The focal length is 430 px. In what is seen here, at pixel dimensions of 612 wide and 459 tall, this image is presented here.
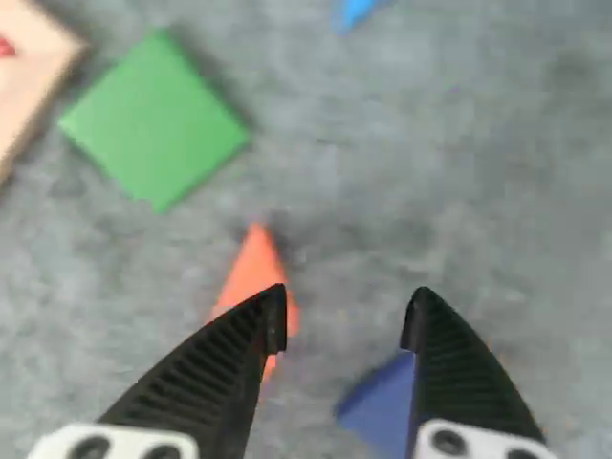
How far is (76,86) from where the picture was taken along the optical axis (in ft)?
0.394

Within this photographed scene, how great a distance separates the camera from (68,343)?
14.5 centimetres

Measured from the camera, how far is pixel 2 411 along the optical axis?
0.151 m

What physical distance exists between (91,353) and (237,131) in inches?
3.63

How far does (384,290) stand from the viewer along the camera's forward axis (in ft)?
0.485

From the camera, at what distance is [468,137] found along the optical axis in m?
0.133

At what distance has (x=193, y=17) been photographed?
0.118 m

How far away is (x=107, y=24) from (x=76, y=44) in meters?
0.011

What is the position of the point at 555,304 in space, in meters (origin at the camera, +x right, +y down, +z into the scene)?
(0.086, 0.027, 0.155)

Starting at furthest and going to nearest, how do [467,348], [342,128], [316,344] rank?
[316,344] → [342,128] → [467,348]

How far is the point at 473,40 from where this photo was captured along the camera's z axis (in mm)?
124

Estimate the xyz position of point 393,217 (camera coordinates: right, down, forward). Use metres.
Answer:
(0.025, -0.004, 0.140)

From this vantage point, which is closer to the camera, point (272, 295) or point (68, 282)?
point (272, 295)

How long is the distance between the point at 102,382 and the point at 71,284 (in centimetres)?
3.8

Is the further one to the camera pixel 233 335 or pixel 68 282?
pixel 68 282

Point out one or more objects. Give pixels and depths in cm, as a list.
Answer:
- green square (153, 120): 11.5 cm
- tray (30, 56): 11.0 cm

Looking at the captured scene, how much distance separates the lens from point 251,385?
10.1 cm

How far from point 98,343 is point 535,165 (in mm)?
155
